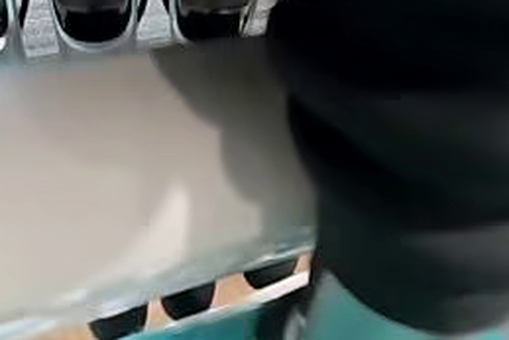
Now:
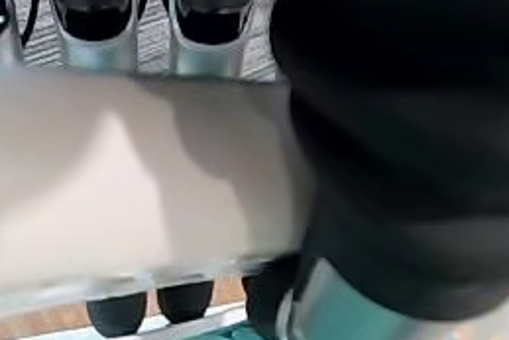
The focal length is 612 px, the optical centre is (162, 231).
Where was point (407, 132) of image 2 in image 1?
on the gripper
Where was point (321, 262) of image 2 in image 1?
on the gripper
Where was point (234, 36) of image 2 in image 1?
on the gripper
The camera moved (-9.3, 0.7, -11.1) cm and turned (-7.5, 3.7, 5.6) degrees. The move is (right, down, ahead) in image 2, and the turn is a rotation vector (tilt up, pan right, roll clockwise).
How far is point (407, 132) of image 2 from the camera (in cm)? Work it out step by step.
In image 1: it moves with the camera, so can't triangulate
Depth by eye ≈ 4.8 cm
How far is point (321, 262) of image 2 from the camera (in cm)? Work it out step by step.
In image 1: it moves with the camera, so can't triangulate
Depth by eye ≈ 8.8 cm
